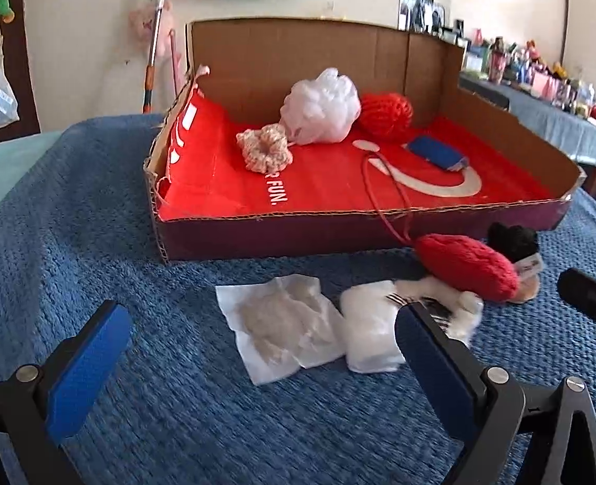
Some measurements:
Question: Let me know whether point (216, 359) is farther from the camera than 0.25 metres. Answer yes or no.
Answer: No.

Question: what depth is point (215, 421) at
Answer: 0.120 metres from the camera.

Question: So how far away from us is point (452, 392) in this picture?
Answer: It's about 0.072 metres away.

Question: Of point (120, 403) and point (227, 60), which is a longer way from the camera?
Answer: My answer is point (227, 60).

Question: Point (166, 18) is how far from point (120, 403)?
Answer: roughly 1.323 metres

